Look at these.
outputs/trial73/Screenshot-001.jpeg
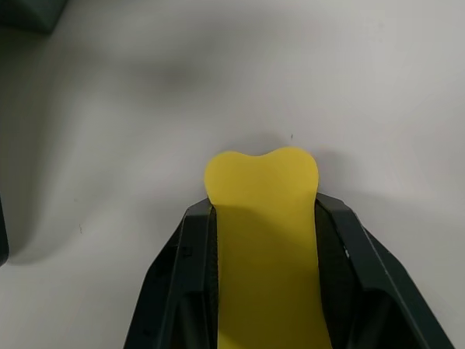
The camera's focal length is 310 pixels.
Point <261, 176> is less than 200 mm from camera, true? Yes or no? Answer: yes
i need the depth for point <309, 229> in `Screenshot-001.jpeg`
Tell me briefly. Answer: 84 mm or so.
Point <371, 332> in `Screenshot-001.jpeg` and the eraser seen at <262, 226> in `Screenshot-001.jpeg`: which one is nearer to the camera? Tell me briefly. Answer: point <371, 332> in `Screenshot-001.jpeg`
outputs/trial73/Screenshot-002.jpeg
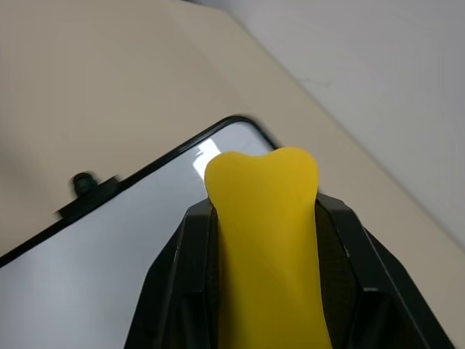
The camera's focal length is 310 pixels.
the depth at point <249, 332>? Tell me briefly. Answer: Roughly 76 mm from the viewpoint.
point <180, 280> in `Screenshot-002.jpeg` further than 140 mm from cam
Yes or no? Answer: no
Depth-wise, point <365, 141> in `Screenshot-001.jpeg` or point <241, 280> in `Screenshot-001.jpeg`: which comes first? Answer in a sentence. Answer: Point <241, 280> in `Screenshot-001.jpeg` is nearer.
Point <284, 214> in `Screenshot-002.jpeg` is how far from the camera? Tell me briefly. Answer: About 85 mm.
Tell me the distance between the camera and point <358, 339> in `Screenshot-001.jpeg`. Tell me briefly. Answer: Roughly 65 mm.
